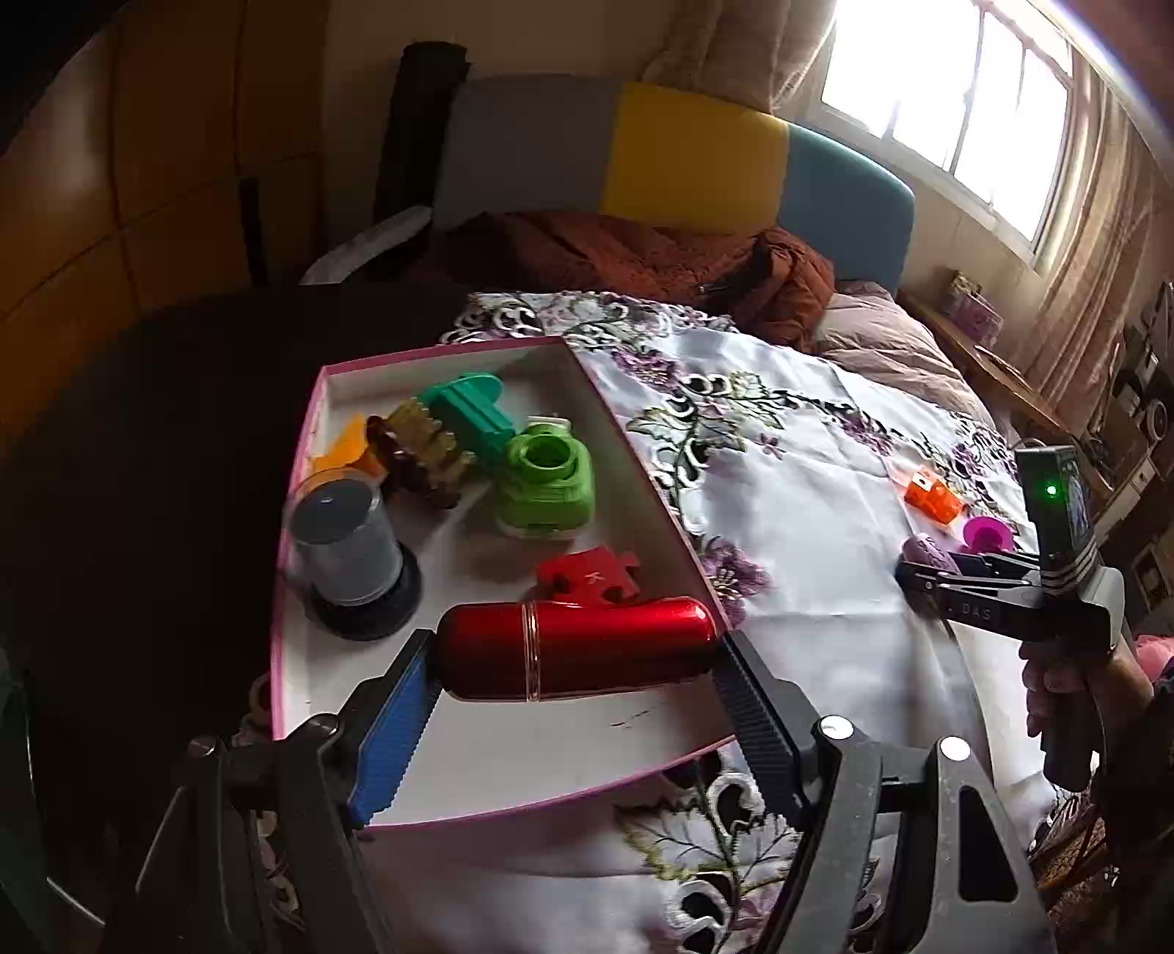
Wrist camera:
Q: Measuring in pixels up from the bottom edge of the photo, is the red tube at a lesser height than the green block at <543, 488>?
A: Yes.
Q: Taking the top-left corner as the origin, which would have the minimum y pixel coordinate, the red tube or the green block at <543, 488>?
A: The green block.
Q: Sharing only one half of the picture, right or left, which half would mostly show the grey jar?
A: Left.
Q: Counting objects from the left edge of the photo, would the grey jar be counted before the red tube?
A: Yes.
